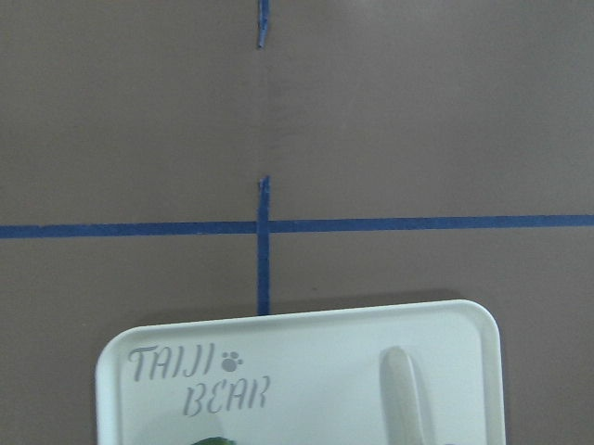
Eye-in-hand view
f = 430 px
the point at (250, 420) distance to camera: 12.9 in
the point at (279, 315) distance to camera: 13.0 in
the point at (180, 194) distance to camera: 13.1 in
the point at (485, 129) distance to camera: 14.3 in
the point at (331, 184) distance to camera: 13.6 in
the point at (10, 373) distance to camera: 12.4 in
